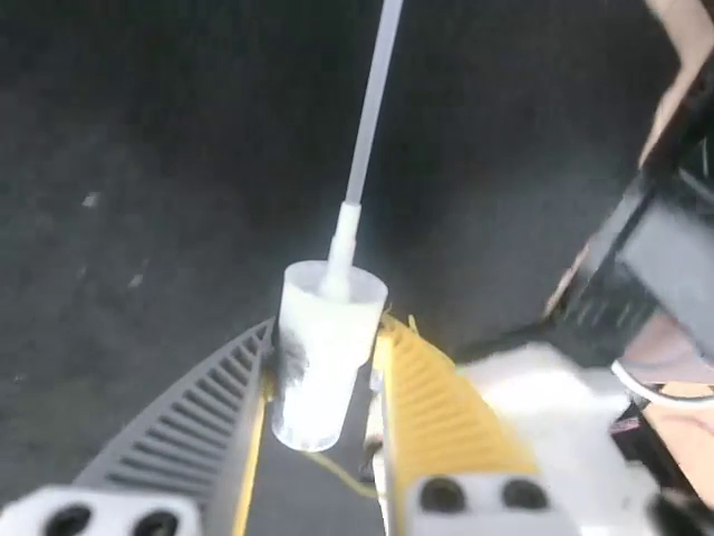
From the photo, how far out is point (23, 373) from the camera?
17.4 cm

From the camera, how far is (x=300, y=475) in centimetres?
22.6

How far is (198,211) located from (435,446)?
9.3cm

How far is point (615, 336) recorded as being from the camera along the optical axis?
0.647 ft

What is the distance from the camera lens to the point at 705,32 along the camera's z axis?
0.431 ft

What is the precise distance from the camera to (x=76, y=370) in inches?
6.91

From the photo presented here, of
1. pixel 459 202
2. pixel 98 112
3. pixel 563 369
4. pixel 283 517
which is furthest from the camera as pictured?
pixel 283 517

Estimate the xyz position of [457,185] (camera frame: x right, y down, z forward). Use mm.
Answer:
(34, -22, 151)

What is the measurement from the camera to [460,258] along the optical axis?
6.56 inches

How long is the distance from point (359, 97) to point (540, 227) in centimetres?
7.4

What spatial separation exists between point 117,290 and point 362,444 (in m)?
0.120

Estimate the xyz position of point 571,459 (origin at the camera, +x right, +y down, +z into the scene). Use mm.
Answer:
(90, 79, 202)

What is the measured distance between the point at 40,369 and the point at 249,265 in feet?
0.273

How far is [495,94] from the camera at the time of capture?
135 millimetres

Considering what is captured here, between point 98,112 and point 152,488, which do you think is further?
point 98,112

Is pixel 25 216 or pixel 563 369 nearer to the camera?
pixel 25 216

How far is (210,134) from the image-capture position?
13.3 cm

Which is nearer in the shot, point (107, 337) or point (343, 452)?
point (107, 337)

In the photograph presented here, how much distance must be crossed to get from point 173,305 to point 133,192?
0.134ft

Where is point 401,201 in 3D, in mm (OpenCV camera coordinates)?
(17, -18, 151)

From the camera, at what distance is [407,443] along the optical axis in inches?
3.60

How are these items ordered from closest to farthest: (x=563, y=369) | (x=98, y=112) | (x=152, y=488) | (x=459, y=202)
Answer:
(x=152, y=488) → (x=98, y=112) → (x=459, y=202) → (x=563, y=369)

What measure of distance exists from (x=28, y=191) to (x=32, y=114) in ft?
0.073
